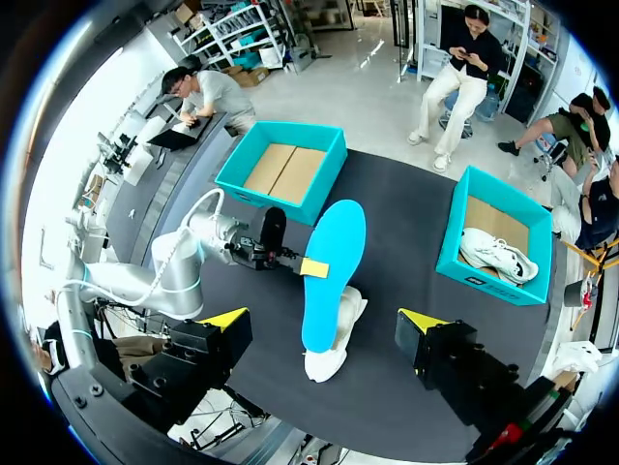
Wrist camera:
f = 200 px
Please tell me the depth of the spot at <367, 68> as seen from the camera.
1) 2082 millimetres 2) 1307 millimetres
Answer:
1)
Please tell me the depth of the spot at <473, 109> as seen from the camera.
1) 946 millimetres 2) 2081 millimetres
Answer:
1)
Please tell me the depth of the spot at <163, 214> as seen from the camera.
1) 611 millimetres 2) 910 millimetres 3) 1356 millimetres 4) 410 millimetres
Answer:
2)
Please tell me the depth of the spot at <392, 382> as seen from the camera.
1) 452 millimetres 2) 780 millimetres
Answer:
1)
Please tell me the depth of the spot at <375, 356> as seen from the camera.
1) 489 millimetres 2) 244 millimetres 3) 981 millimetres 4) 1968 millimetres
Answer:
1)
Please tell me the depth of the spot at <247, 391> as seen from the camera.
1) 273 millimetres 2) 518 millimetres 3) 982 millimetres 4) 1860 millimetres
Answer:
2)
